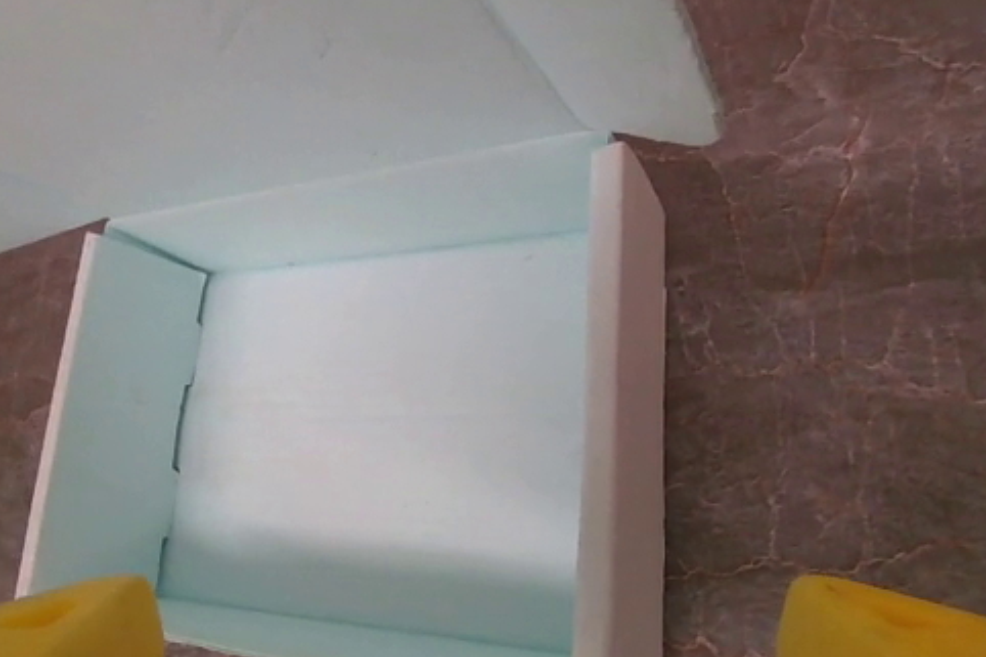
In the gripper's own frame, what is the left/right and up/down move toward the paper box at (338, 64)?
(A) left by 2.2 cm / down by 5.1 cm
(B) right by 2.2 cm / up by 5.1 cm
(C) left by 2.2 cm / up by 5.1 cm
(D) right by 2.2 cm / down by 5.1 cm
(C)
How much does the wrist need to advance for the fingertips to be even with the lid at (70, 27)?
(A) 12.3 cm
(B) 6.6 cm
(B)
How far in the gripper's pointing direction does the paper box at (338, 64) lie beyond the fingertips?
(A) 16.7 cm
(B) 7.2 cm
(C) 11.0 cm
(B)
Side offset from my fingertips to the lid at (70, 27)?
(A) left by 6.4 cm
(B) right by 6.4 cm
(A)
